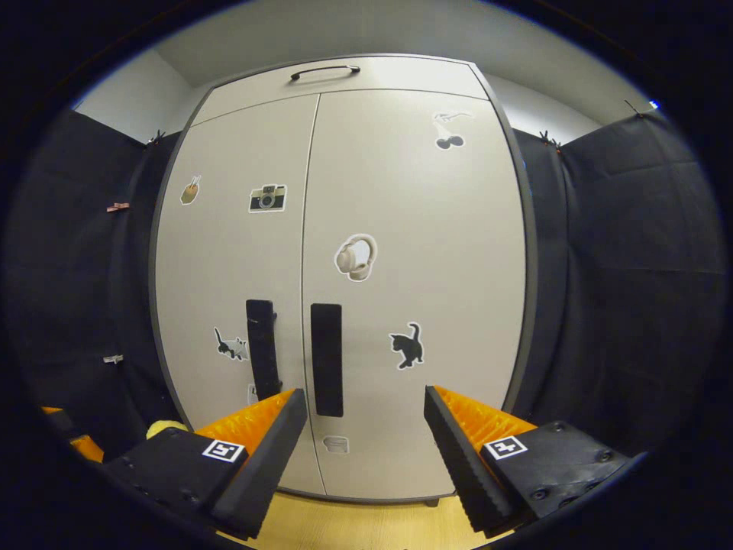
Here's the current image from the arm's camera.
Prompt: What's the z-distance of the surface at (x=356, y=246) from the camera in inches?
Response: 10.0

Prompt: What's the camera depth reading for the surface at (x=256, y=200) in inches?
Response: 10.3

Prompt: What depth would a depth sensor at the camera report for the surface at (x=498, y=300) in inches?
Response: 9.6

